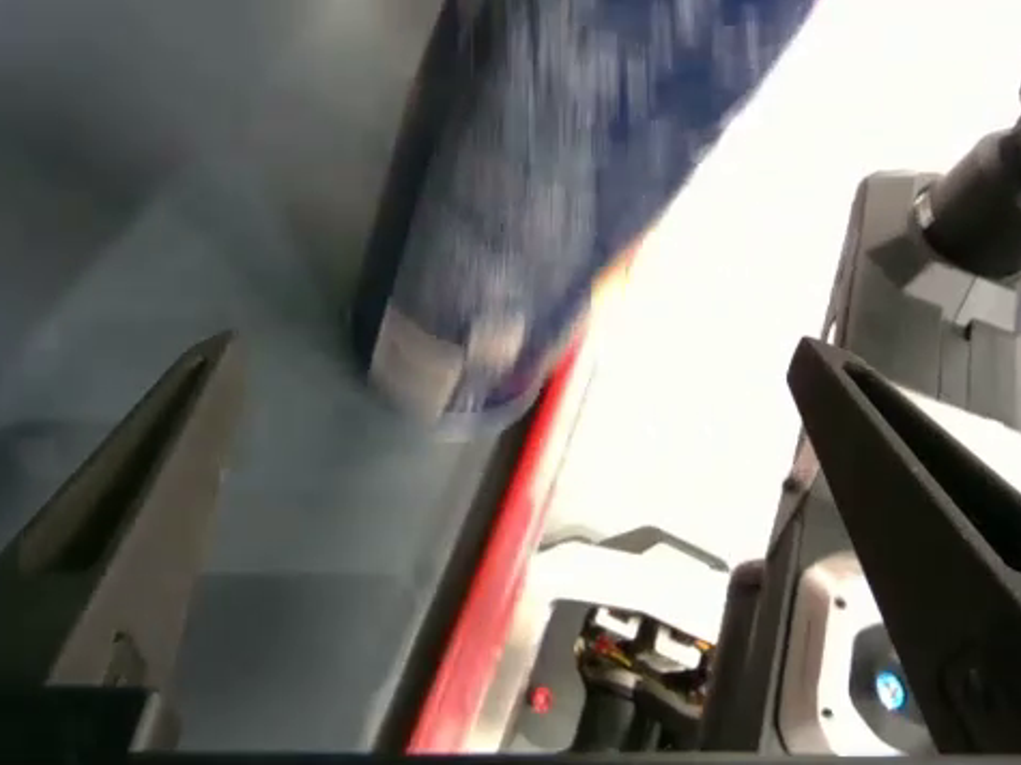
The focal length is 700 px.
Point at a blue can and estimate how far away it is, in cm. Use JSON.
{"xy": [583, 87], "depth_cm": 11.3}
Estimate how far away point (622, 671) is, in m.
0.97
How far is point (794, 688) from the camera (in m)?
0.37
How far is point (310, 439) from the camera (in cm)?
20.5
